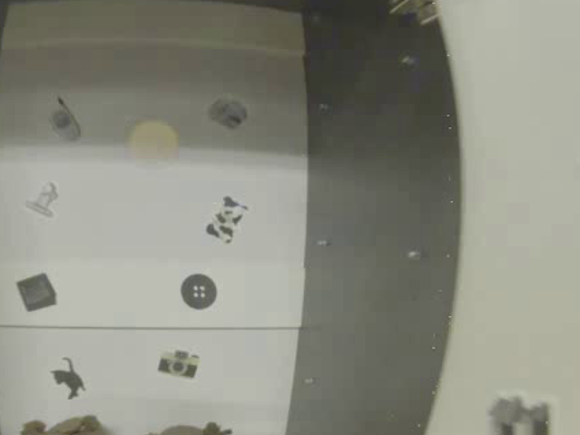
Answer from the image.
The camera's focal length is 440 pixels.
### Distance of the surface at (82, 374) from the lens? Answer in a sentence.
The photo places the surface at (82, 374) at a depth of 39.0 centimeters.

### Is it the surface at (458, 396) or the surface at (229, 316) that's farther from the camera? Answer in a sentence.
Of the surface at (458, 396) and the surface at (229, 316), the camera is farther from the surface at (229, 316).

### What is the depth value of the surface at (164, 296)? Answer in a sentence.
The estimated depth of the surface at (164, 296) from the camera is 42.7 centimeters.

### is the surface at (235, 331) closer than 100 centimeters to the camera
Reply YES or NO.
YES.

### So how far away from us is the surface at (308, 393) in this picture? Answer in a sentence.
From where the picture was taken, the surface at (308, 393) is about 42.3 centimeters away.

